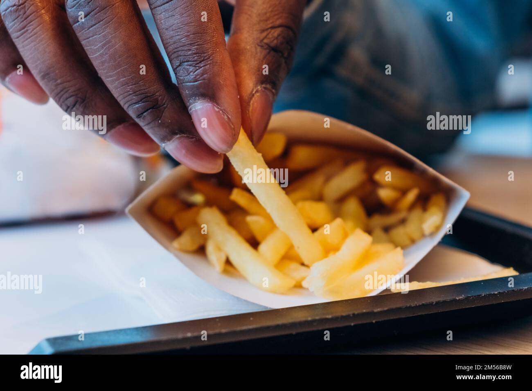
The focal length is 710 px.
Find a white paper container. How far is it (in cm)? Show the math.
Location: (307, 134)
Endpoints: (155, 238), (453, 182)
Apparent size = √((453 − 155)² + (238 − 182)²) = 303 px
Physical size ≈ 10.9 cm
Distance from the camera = focal length × physical size / apparent size = 710 × 10.9 / 303 = 25.5 cm
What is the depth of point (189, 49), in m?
0.207
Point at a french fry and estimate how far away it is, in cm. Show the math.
Location: (276, 201)
Endpoints: (237, 141), (316, 261)
Apparent size = √((316 − 237)² + (261 − 141)²) = 144 px
Physical size ≈ 4.5 cm
Distance from the camera = focal length × physical size / apparent size = 710 × 4.5 / 144 = 22.2 cm
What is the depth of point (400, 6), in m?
0.385
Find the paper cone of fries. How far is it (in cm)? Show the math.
Location: (302, 217)
Endpoints: (134, 219), (464, 203)
Apparent size = √((464 − 134)² + (219 − 203)²) = 330 px
Physical size ≈ 11.7 cm
Distance from the camera = focal length × physical size / apparent size = 710 × 11.7 / 330 = 25.2 cm
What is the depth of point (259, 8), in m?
0.228
